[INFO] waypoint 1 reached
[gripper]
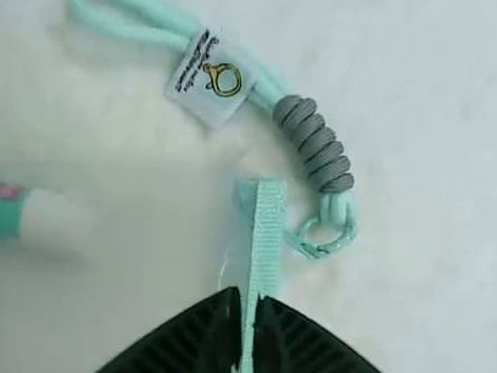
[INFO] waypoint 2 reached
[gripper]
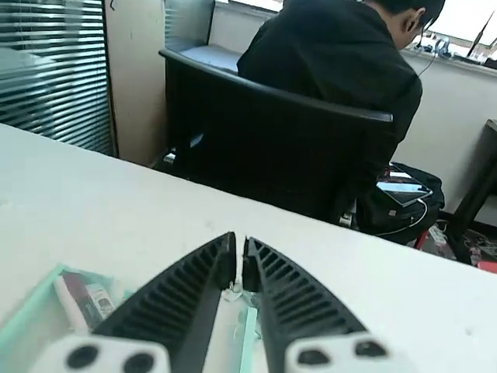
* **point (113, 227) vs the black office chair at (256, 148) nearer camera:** point (113, 227)
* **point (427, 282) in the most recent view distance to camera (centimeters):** 51.2
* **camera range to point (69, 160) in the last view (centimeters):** 57.1
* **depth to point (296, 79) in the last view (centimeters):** 77.1
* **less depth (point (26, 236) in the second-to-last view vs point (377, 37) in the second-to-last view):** point (26, 236) in the second-to-last view
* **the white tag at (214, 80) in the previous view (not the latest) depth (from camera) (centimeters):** 22.4
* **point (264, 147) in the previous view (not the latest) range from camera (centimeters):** 22.2
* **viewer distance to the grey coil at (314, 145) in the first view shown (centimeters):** 21.1
